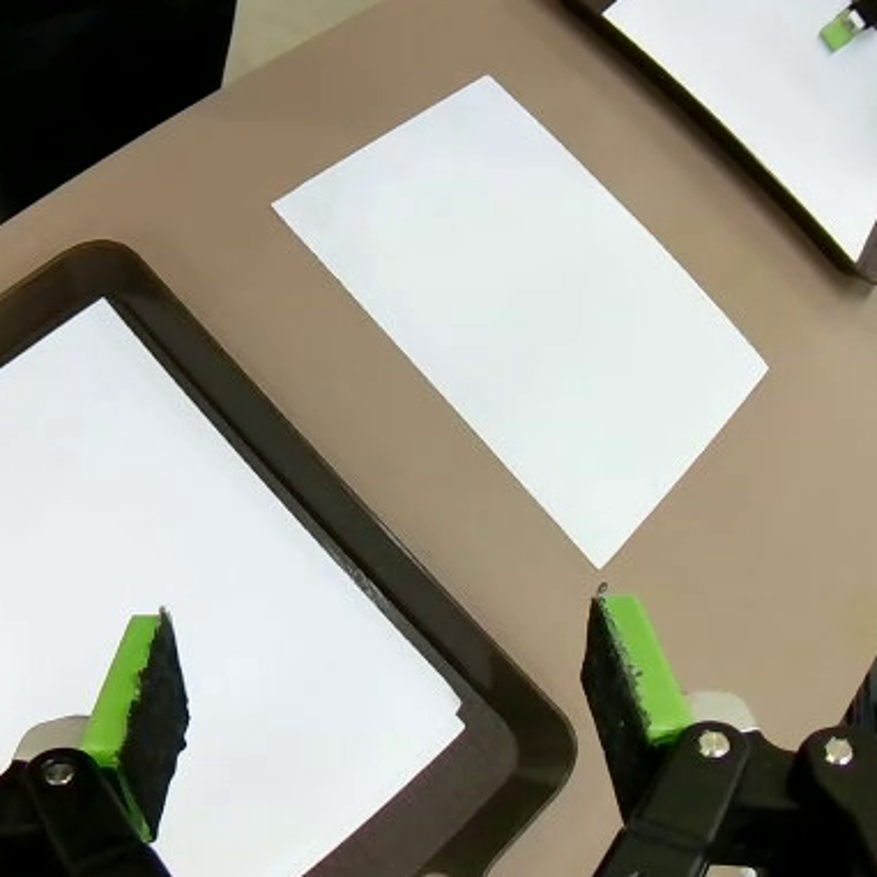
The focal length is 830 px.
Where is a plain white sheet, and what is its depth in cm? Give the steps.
Location: (578, 351)
Opposite edges: (385, 136), (684, 468)
Span in pixels = √((684 - 385)² + (468 - 136)²) = 447 px
Physical span ≈ 29.4 cm
Depth = focal length · physical span / span in pixels = 830 · 29.4 / 447 = 54.6 cm
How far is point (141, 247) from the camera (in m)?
0.471
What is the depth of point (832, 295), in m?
0.588
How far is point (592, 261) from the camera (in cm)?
54.1
